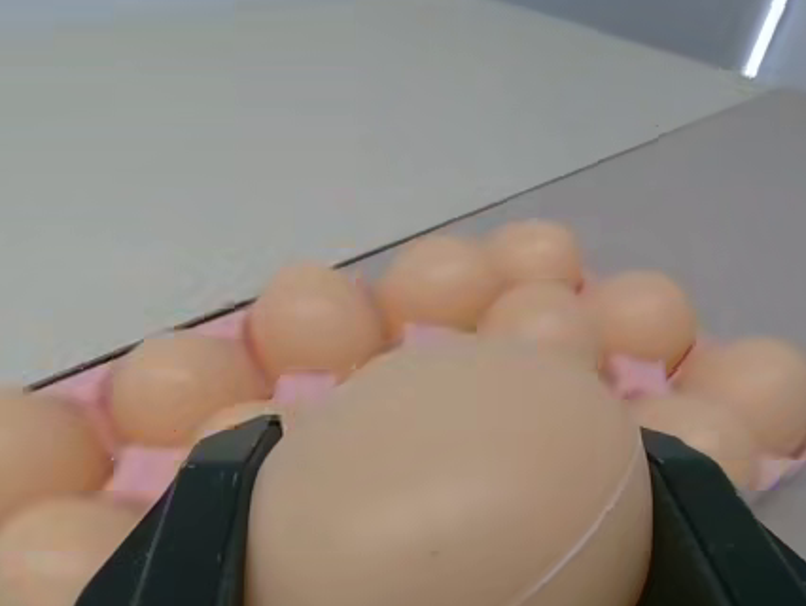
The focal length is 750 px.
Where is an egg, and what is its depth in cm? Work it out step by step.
Position in the image: (451, 533)
Endpoints: (248, 551), (648, 551)
Apparent span = 648 - 248 = 400 px
True span ~ 3.9 cm
Depth = focal length * true span / apparent span = 750 * 3.9 / 400 = 7.3 cm
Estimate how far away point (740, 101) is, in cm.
56.8
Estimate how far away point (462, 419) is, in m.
0.07
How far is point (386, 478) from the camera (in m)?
0.07
